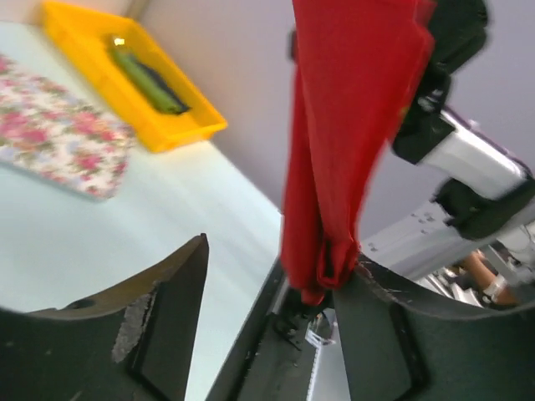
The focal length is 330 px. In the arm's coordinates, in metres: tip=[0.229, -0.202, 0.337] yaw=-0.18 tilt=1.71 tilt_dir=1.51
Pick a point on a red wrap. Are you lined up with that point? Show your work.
Red wrap: at (364, 50)
Spot straight below the gripper: below the image
Gap right in the image ≈ -0.038 m
Gap up in the image ≈ -0.024 m (as if seen from straight overhead; perspective puts the point's pixel above the landing spot)
Image right, in the arm's axes = (cos(yaw), sin(yaw)) = (cos(-0.18), sin(-0.18)) = (0.984, -0.179)
Image up, in the arm's axes = (-sin(yaw), cos(yaw)) = (0.179, 0.984)
Move = gap right × image right + gap up × image up = -0.038 × (0.984, -0.179) + (-0.024) × (0.179, 0.984) = (-0.042, -0.017) m
New position = tip + move = (0.229, -0.202) + (-0.042, -0.017) = (0.187, -0.219) m
Distance to move = √((-0.042)² + (-0.017)²) = 0.045 m
Lined up (within 0.02 m)? 0.045 ≥ 0.02, so no
